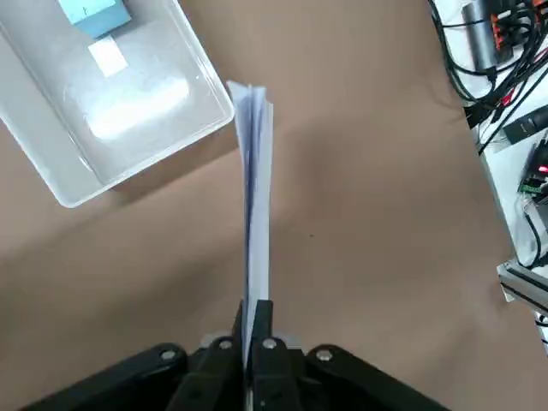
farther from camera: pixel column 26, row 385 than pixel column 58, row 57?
Yes.

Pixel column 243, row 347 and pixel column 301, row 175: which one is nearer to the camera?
Pixel column 243, row 347.

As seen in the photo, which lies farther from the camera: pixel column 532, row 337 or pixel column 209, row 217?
Pixel column 532, row 337.

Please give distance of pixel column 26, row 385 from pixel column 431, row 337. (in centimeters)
69.6 centimeters.

